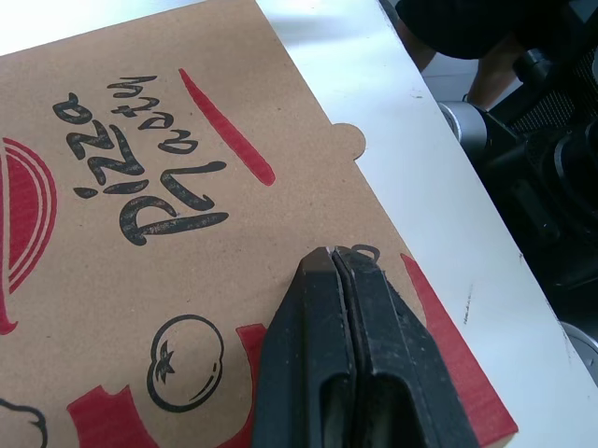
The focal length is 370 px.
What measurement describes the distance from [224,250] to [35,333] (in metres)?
0.052

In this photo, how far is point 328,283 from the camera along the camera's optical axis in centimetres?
7.4

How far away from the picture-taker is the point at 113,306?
9.7 centimetres

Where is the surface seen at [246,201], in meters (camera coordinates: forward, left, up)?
(0.114, 0.017, 0.007)

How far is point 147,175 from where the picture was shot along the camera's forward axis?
118 mm

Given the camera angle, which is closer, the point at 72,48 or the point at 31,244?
the point at 31,244

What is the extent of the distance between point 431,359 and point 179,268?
0.231 ft

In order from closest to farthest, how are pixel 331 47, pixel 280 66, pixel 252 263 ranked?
pixel 252 263, pixel 280 66, pixel 331 47

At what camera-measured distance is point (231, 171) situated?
119 mm

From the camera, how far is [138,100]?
13.7 cm

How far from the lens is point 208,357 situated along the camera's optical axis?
0.091 meters

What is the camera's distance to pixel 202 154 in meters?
0.122

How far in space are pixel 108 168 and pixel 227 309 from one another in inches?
2.51

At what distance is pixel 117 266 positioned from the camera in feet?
0.339

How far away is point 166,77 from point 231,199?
62mm

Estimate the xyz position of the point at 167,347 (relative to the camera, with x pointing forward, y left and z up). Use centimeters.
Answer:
(9.2, 3.3, -3.1)

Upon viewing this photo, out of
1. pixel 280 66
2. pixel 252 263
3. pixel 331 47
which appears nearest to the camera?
pixel 252 263

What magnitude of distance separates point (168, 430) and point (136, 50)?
0.136 m

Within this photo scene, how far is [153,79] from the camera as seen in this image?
141 mm

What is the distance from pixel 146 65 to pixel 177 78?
0.016 meters

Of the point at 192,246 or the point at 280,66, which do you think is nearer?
the point at 192,246

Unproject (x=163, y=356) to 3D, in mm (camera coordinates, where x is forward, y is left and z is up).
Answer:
(91, 34, -33)
